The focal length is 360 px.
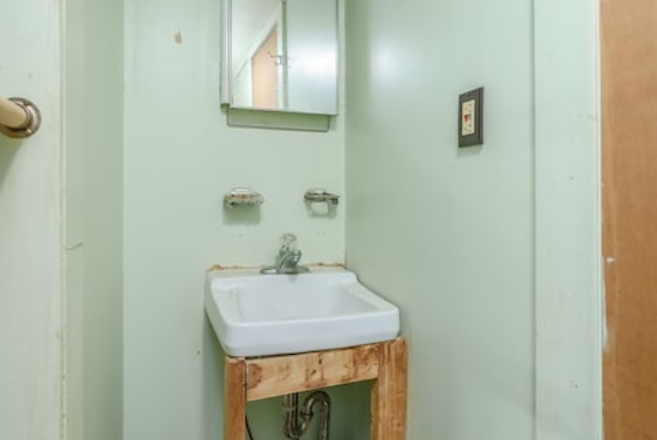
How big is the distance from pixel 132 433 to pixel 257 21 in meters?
1.43

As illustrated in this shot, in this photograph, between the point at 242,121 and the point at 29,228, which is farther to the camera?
the point at 242,121

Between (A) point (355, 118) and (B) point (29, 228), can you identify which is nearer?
(B) point (29, 228)

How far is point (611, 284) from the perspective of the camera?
0.52m

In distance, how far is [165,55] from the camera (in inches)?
45.6

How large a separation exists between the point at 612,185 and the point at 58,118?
0.74 metres

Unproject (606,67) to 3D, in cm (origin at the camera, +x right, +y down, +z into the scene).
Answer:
(38, -21, 50)

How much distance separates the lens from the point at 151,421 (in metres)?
1.20

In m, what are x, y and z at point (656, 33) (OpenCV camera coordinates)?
(0.40, -0.23, 0.45)

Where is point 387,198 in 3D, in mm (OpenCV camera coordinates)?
(171, -68, 1069)

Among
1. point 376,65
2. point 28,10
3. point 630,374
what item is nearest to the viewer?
point 28,10

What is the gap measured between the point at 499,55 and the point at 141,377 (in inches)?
52.9

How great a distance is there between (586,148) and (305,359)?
2.27ft

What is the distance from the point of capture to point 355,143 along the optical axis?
1.30 metres

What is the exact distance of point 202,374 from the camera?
1.26m

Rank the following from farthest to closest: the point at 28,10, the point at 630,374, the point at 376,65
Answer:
the point at 376,65 > the point at 630,374 > the point at 28,10

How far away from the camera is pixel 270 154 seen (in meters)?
1.30

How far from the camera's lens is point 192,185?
1215 millimetres

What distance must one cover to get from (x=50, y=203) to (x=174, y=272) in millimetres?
807

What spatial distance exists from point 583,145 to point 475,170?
0.22 metres

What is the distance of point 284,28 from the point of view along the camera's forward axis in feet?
4.06

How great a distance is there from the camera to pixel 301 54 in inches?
49.6

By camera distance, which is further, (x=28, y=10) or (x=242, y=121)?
(x=242, y=121)
